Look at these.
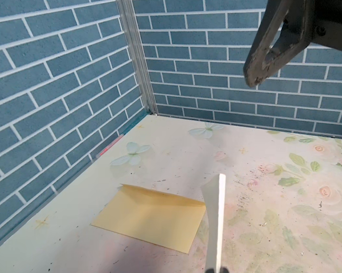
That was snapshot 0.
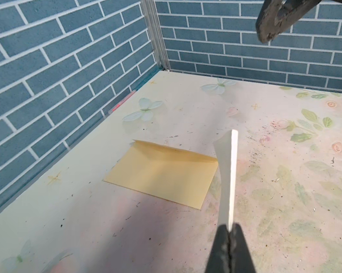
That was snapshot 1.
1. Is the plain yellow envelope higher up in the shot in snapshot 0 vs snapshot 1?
no
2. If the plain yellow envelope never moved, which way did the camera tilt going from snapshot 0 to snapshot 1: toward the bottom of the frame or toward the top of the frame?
toward the bottom of the frame
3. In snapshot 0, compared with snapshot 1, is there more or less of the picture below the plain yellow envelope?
less
